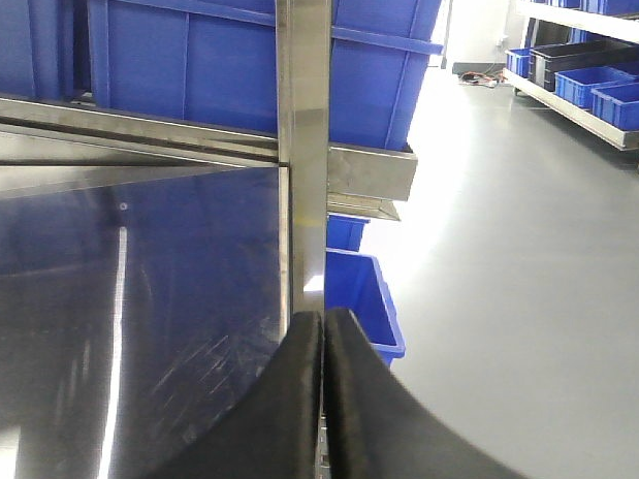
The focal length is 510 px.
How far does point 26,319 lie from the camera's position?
36.7cm

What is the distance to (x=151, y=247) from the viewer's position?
1.539 feet

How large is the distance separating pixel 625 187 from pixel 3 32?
285.6cm

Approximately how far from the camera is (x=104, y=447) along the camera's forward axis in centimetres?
28.4

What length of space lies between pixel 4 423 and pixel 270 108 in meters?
0.531

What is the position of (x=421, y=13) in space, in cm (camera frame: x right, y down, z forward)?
(13.6, -30.2, 67.4)

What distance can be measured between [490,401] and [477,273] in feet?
2.138

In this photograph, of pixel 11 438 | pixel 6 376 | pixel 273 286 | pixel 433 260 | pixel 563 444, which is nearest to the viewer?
pixel 11 438

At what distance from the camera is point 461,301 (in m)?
1.791

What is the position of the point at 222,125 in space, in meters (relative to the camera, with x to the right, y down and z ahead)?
(-0.140, -0.165, 0.735)

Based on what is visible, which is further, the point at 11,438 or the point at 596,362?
the point at 596,362

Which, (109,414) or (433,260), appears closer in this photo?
(109,414)

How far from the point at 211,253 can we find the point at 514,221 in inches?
83.82

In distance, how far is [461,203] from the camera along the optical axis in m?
2.501

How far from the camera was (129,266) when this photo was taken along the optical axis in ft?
1.436

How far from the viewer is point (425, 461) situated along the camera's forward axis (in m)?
0.063

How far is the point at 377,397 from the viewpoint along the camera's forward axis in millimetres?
80

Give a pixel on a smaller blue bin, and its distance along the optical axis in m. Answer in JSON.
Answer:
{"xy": [357, 299], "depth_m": 1.347}
